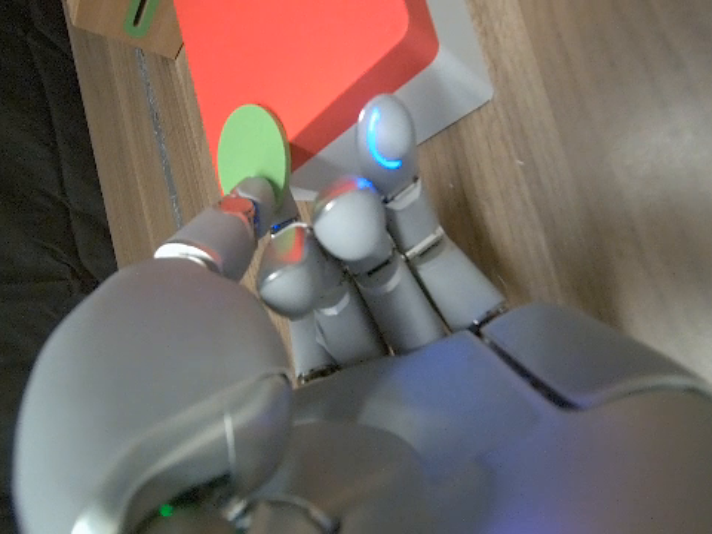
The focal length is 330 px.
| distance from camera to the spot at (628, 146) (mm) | 137 |
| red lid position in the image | (303, 52) |
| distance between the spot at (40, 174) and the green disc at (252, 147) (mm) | 597 |
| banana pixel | not in this picture |
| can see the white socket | no |
